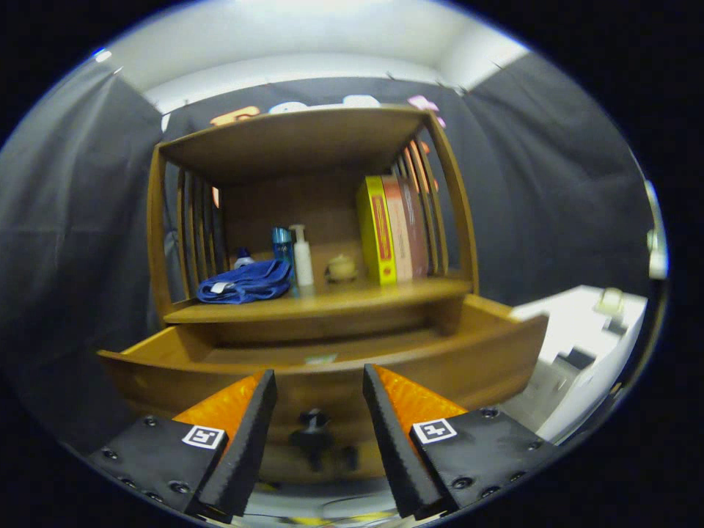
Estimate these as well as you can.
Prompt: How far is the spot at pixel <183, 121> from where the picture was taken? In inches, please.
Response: Roughly 39.3 inches from the viewpoint.

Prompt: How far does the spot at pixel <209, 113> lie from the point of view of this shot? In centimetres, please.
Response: It's 102.7 centimetres away.

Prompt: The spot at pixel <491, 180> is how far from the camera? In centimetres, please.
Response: 112.3 centimetres or so.

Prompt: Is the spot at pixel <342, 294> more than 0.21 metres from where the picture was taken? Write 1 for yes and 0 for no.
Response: 1

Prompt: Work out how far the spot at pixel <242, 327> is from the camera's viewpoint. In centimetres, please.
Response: Looks like 51.0 centimetres.

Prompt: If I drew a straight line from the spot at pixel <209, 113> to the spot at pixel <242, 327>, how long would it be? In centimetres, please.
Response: Around 158.4 centimetres.

